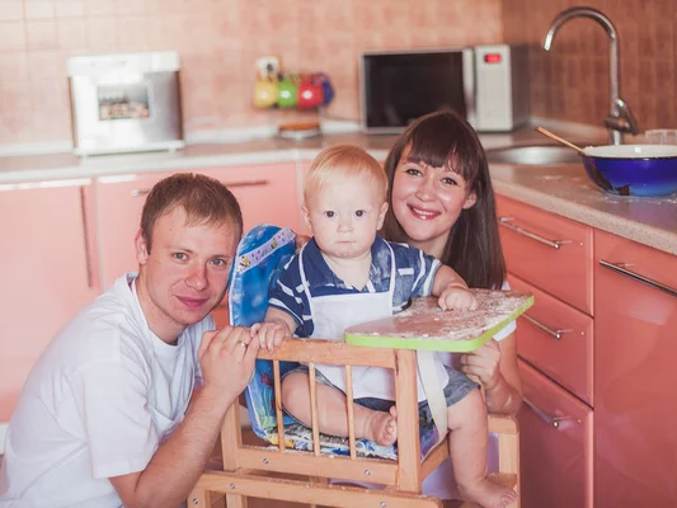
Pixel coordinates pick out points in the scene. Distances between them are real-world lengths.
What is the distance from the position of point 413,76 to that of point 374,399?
233 cm

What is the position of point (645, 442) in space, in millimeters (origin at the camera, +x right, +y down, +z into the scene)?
(615, 378, 2201)

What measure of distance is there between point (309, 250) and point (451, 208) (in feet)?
1.33

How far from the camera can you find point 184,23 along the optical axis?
414cm

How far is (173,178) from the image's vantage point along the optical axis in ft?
6.49

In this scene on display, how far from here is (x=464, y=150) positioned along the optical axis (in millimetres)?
2220

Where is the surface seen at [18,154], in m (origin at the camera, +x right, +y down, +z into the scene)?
(-1.18, -0.37, 4.05)

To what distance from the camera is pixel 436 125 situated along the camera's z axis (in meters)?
2.23

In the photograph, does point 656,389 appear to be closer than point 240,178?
Yes

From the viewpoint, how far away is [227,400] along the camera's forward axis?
5.80ft

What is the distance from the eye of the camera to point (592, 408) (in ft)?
7.94

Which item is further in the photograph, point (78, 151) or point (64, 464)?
point (78, 151)

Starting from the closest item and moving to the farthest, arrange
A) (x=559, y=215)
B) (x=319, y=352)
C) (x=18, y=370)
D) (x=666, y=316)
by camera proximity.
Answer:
1. (x=319, y=352)
2. (x=666, y=316)
3. (x=559, y=215)
4. (x=18, y=370)

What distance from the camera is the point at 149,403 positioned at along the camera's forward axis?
1929 millimetres

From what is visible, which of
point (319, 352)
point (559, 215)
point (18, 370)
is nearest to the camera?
point (319, 352)

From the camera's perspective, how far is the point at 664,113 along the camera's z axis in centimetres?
317

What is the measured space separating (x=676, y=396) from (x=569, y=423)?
47cm

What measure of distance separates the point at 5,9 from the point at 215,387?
107 inches

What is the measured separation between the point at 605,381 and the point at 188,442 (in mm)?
1001

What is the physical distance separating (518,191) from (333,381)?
1.04m

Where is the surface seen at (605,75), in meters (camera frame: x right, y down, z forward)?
(0.85, -0.57, 3.49)

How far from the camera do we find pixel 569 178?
9.13 feet

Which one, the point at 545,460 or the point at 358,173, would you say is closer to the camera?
the point at 358,173
